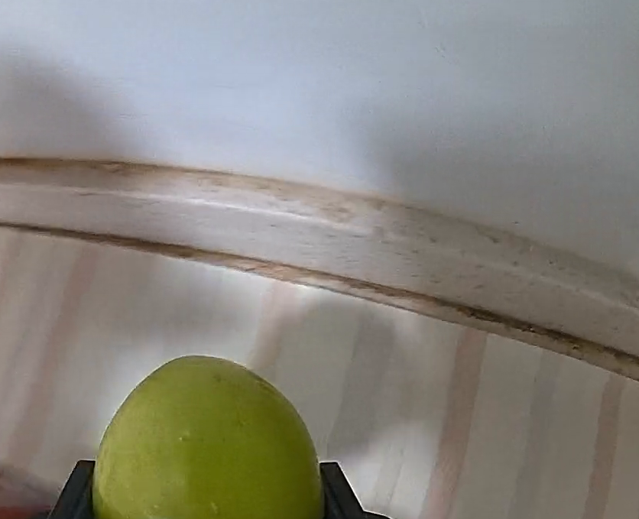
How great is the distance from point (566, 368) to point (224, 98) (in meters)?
0.199

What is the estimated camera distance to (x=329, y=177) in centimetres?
17.3

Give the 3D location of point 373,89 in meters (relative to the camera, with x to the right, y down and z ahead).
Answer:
(0.017, -0.048, 0.129)

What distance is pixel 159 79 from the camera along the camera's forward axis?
0.445 ft

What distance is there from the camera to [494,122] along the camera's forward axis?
0.424 feet

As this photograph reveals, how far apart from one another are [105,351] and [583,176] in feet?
0.697

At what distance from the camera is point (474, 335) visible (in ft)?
0.716

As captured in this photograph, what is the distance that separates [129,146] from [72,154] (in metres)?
0.030

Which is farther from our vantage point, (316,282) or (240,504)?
(316,282)

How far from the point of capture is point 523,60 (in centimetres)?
10.6

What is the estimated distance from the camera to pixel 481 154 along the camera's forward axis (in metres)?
0.143

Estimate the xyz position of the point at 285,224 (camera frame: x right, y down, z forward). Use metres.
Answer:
(-0.013, -0.014, 0.192)

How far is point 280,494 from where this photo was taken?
0.086 m

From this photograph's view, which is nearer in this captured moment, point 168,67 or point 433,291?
point 168,67

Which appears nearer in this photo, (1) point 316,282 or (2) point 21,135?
(2) point 21,135

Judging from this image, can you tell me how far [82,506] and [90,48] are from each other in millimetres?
129

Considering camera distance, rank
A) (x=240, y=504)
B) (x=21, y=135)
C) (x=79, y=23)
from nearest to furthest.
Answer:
(x=240, y=504), (x=79, y=23), (x=21, y=135)

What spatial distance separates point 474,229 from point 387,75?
0.080m

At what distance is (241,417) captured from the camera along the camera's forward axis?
9.0 cm

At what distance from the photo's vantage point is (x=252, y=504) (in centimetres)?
8.1

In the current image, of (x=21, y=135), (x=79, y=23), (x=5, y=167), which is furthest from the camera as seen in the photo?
(x=5, y=167)

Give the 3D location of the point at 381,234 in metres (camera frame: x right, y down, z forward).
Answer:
(0.025, -0.010, 0.187)

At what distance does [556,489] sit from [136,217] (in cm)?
23.9
